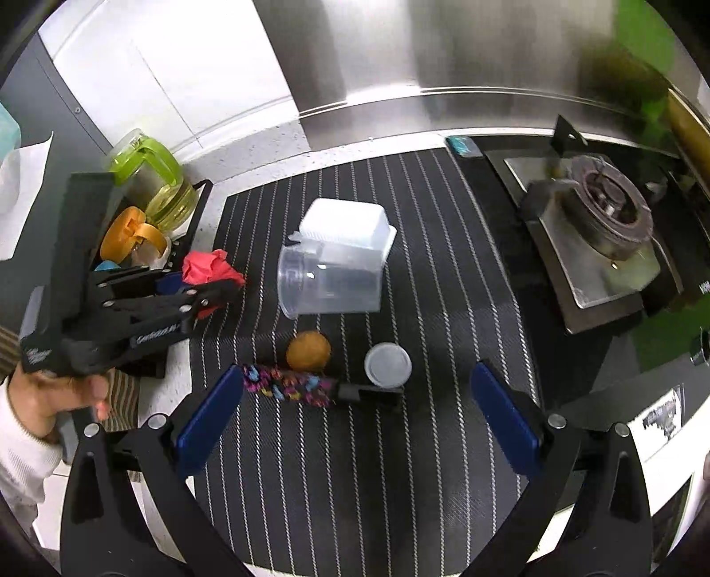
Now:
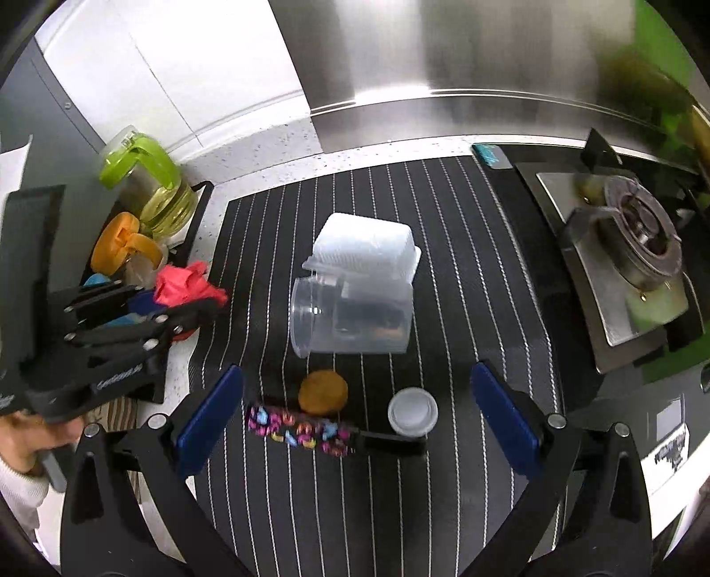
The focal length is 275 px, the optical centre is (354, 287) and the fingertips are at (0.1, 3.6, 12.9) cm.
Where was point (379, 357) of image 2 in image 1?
[357, 317]
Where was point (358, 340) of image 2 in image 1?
[339, 301]
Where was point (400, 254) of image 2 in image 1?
[374, 228]
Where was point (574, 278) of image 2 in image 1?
[540, 249]
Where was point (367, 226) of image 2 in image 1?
[346, 207]
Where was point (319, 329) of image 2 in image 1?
[305, 295]
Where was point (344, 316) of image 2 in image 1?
[326, 281]
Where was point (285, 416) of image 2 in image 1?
[273, 372]
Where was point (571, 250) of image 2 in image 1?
[536, 223]
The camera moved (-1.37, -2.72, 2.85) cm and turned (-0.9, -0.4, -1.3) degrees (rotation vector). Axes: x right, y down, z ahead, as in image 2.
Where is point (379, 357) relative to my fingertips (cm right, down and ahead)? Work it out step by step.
Match in image 1: (357, 317)
Lens distortion: small
With the camera's turn undone = (357, 317) rotated by (0.9, 0.4, 1.3) degrees = (358, 313)
Shift in y = 313 − 357 = -44 px
Pixels from centre = 313 − 287 = 26 px
Depth = (focal length × move down − pixels from centre × move ahead) ÷ shift = (275 × (-2.72) − 26 × 2.85) ÷ (-44) = (-748 − 74.1) ÷ (-44) = -822.1 ÷ (-44) = 18.7 cm
Right of the camera = (x − centre x) × depth ÷ focal length = (379 − 354) × 18.7 ÷ 275 = 1.7 cm
Down from the camera = (y − centre y) × depth ÷ focal length = (357 − 287) × 18.7 ÷ 275 = 4.8 cm
From the fingertips = (right, down, depth) − fingertips = (1.7, 4.8, 18.7) − (0.1, 3.6, 12.9) = (1.6, 1.2, 5.8) cm
Between the fingers? no
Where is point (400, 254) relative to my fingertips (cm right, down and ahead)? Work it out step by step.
Match in image 1: (374, 228)
Lens distortion: small
With the camera's turn undone = (374, 228) rotated by (0.9, 0.4, 1.3) degrees = (377, 224)
Shift in y = 224 − 254 = -30 px
Pixels from centre = 224 − 287 = -63 px
Depth = (focal length × move down − pixels from centre × move ahead) ÷ shift = (275 × (-2.72) − (-63) × 2.85) ÷ (-30) = (-748 − (-179.55)) ÷ (-30) = -568.45 ÷ (-30) = 18.9 cm
Right of the camera = (x − centre x) × depth ÷ focal length = (400 − 354) × 18.9 ÷ 275 = 3.2 cm
Down from the camera = (y − centre y) × depth ÷ focal length = (254 − 287) × 18.9 ÷ 275 = -2.3 cm
From the fingertips = (right, down, depth) − fingertips = (3.2, -2.3, 18.9) − (0.1, 3.6, 12.9) = (3.1, -5.9, 6.0) cm
Between the fingers? no
